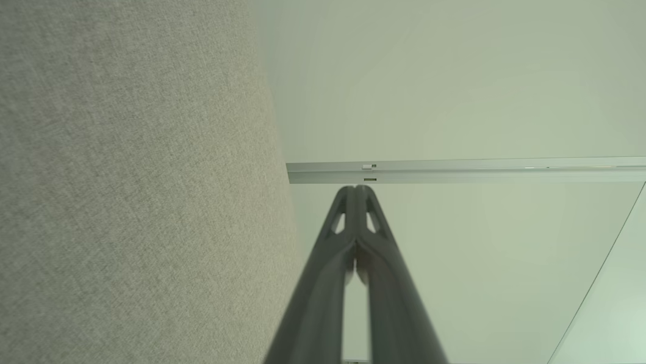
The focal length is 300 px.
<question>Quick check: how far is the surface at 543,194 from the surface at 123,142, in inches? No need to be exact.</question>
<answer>35 in</answer>
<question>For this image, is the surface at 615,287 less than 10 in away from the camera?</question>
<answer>No</answer>
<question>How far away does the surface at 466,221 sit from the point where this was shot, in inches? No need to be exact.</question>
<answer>Roughly 32 in from the viewpoint.</answer>
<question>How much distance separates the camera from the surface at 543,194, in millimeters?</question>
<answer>Estimated at 723 mm.</answer>
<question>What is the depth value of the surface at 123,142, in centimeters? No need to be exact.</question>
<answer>Roughly 17 cm.</answer>
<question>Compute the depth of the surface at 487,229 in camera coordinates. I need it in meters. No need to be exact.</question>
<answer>About 0.81 m from the camera.</answer>
